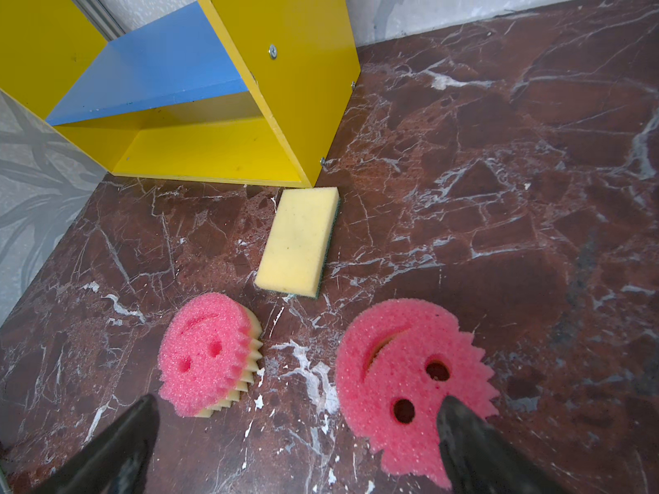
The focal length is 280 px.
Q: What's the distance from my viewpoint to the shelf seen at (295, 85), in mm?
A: 283mm
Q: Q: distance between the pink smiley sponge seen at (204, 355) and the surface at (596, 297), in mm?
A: 306mm
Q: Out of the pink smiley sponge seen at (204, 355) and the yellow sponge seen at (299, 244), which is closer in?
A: the pink smiley sponge
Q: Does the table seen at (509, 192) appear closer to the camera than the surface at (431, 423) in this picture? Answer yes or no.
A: no
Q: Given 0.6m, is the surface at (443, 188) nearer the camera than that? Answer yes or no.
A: yes
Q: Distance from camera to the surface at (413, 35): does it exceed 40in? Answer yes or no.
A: no
